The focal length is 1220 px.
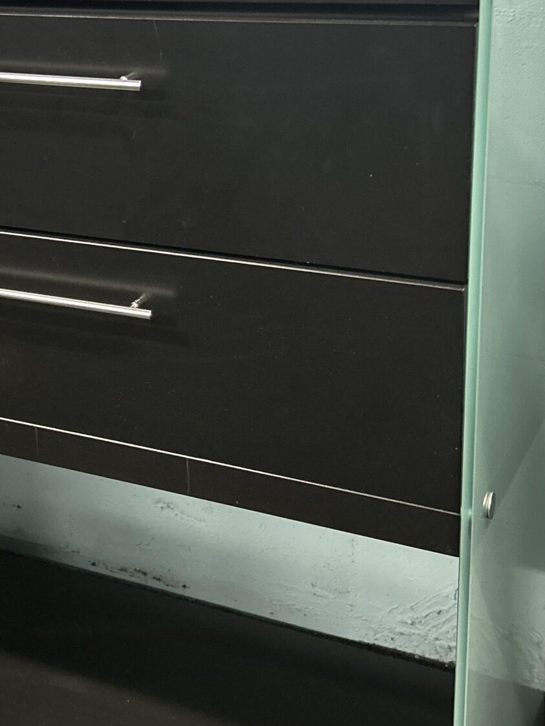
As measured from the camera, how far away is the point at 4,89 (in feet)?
3.28

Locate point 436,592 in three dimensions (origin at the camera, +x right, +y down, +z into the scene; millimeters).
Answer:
(195, 274, 1531)

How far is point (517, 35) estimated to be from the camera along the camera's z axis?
0.93 meters

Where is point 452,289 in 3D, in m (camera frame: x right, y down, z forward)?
(0.13, -0.06, 0.92)

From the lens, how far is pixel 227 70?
3.01 feet

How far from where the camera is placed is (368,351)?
96cm

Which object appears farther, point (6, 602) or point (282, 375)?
point (6, 602)

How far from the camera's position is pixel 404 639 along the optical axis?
1.58 m

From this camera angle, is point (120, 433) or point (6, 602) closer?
point (120, 433)

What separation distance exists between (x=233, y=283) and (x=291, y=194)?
0.09 meters

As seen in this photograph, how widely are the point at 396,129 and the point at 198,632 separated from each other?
88 cm

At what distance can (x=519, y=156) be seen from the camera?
1009 mm

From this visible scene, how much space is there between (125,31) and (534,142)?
1.21 ft

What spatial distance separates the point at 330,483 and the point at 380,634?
620mm

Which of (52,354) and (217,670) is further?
(217,670)

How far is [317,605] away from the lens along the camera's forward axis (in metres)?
1.61

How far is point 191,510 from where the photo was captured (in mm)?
1625

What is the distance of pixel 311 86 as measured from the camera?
898 millimetres

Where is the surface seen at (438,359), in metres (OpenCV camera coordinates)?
(0.12, 0.00, 0.94)

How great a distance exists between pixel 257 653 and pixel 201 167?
772 millimetres

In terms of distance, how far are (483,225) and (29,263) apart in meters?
0.40
